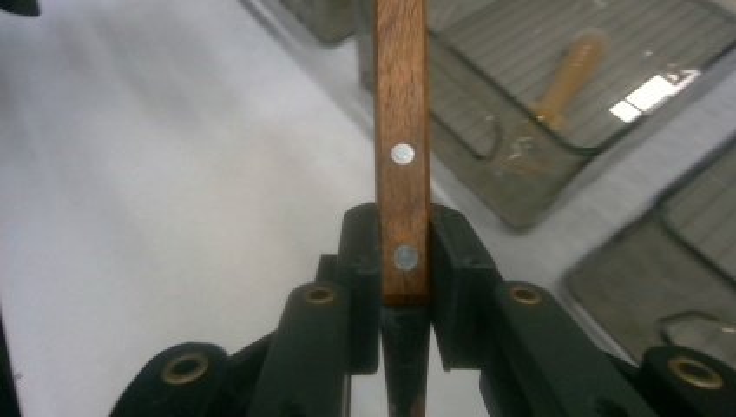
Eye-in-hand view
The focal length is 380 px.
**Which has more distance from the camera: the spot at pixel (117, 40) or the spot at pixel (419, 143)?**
spot at pixel (117, 40)

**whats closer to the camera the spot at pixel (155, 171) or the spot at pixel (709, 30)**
spot at pixel (155, 171)

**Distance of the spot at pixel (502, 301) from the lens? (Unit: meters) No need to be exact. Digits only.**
0.07

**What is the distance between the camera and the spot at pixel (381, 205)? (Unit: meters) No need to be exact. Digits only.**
0.09

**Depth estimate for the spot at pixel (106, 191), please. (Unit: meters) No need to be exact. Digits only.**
0.22

